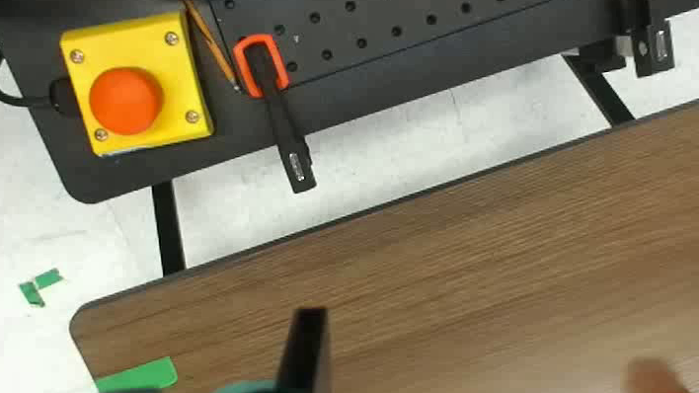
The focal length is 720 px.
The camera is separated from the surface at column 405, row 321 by 59 centimeters.
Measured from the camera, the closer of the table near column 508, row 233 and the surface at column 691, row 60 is the table near column 508, row 233.
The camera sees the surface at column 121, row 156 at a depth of 52 centimeters.
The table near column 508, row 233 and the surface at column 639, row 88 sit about 77 centimeters from each other.
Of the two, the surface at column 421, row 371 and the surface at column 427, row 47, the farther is the surface at column 421, row 371.
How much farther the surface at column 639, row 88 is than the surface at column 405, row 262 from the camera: 64 centimeters.
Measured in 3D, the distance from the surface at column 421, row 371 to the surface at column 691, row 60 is 89 centimeters.
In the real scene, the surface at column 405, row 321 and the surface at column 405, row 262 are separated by 5 centimeters, point to point.
